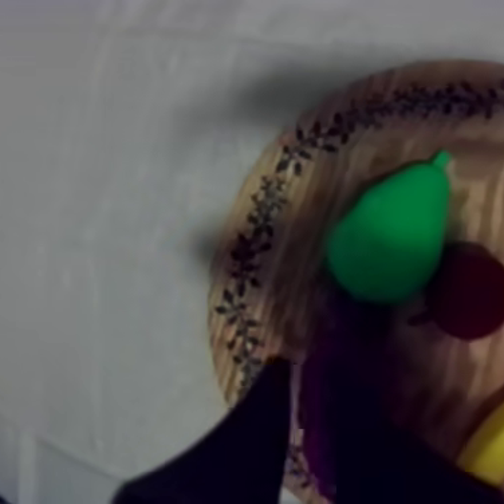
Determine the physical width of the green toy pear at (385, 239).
approximately 52 millimeters
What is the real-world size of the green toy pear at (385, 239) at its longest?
approximately 81 millimeters
